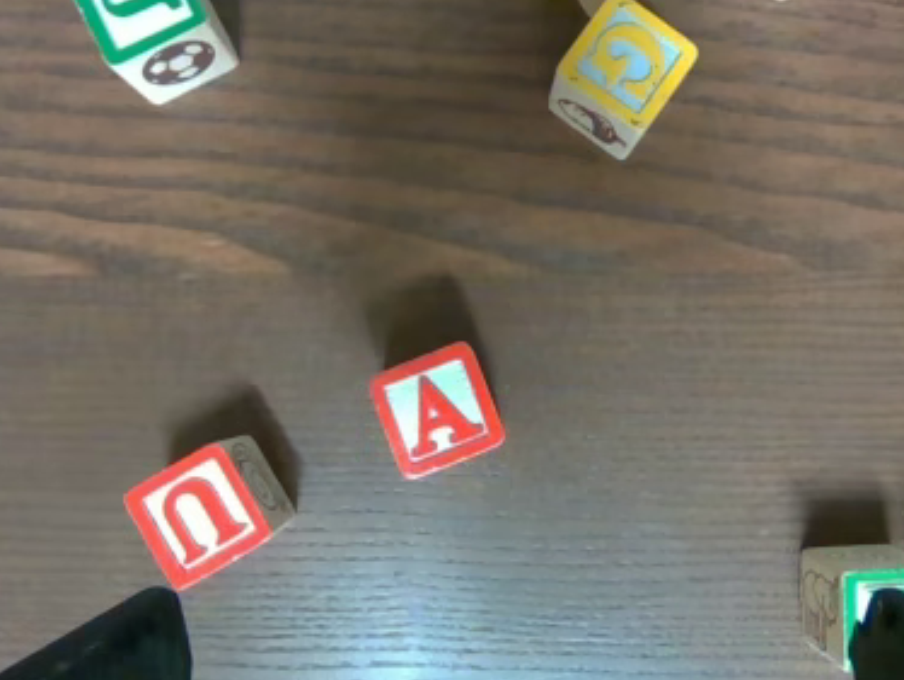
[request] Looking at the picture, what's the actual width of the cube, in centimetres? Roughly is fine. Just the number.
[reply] 3
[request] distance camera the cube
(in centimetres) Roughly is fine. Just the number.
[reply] 21
